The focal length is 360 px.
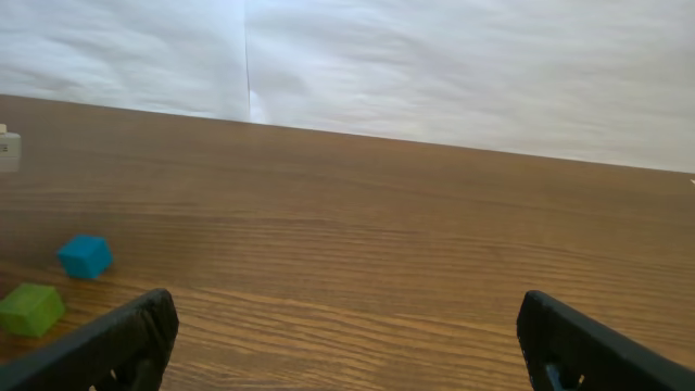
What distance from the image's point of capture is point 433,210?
45.6 centimetres

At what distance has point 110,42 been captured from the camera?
23.55 inches

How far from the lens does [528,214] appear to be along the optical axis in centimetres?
46.4

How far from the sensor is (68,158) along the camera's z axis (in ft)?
1.62

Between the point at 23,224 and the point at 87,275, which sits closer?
the point at 87,275

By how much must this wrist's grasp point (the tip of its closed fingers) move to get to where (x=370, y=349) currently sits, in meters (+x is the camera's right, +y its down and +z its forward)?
(0.019, 0.087, 0.179)

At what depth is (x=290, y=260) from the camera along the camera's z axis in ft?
1.17

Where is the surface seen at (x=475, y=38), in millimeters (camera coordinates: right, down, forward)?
(195, -243, 534)

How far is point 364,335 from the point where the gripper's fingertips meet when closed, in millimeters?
207

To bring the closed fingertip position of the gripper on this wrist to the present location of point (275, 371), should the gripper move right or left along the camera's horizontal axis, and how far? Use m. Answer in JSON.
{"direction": "left", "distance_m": 0.051}

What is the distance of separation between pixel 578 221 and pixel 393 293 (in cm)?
29.6

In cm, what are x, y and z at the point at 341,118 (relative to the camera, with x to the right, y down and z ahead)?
(-0.7, -14.1, 62.7)

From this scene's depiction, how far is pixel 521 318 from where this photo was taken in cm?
9.5

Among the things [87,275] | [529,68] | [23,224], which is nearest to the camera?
[87,275]

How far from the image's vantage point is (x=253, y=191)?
0.46 m

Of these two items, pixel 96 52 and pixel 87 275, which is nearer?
pixel 87 275

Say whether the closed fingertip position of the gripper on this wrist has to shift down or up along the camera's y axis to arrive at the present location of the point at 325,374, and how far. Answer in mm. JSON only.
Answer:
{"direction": "down", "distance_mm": 97}

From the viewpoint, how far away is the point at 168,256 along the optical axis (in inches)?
13.66

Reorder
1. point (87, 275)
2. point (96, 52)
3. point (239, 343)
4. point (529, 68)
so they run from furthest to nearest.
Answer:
1. point (96, 52)
2. point (529, 68)
3. point (87, 275)
4. point (239, 343)

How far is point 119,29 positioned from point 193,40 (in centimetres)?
12.6

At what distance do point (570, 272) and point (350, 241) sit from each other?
0.777 ft

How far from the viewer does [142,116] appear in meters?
0.63

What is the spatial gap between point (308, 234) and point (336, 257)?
0.157 feet

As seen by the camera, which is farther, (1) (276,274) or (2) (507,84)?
(2) (507,84)

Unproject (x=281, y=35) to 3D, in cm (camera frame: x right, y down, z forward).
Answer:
(-10.1, -25.9, 56.0)

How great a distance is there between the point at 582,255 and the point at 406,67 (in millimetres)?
364

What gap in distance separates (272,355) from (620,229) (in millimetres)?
454
